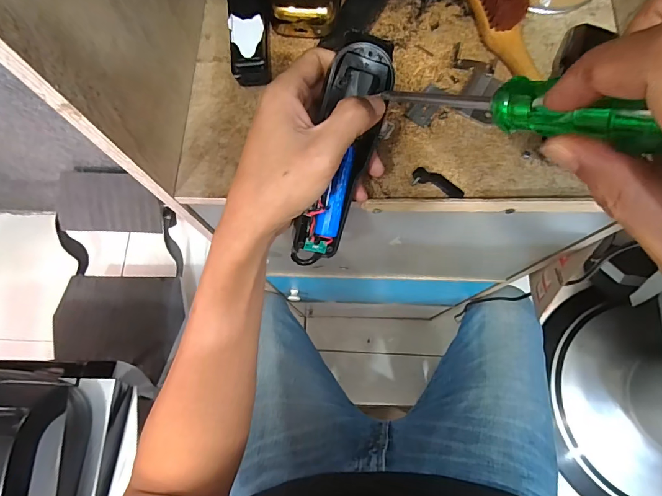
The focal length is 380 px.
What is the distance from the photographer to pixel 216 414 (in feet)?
1.017

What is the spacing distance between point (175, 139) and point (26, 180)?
1.056m

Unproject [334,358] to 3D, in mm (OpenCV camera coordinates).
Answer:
(11, 330, 1149)

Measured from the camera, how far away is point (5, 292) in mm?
1258

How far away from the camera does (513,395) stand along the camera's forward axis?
0.552 metres

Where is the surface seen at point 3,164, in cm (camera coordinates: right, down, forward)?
(-85.4, -21.8, 100.3)

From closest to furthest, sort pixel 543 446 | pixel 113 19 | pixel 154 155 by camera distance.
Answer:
pixel 113 19 → pixel 154 155 → pixel 543 446

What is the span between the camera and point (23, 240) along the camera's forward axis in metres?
1.288

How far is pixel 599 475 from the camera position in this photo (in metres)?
0.976

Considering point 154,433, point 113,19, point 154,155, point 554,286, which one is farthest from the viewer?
point 554,286

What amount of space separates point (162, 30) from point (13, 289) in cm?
137.3

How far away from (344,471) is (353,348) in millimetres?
656

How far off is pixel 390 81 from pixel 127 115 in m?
0.176

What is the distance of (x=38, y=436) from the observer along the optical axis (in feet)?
1.274

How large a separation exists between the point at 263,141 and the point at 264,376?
44.6 cm

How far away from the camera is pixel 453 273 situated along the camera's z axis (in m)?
0.581

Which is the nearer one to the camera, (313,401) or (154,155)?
(154,155)

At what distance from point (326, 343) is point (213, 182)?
92.0 centimetres

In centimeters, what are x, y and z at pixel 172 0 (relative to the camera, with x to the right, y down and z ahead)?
(-12.4, -19.4, 30.2)

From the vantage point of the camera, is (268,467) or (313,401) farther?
(313,401)

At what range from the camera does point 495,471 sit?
49.5 cm

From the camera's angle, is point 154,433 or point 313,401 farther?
point 313,401

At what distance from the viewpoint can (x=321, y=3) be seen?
32.5 cm
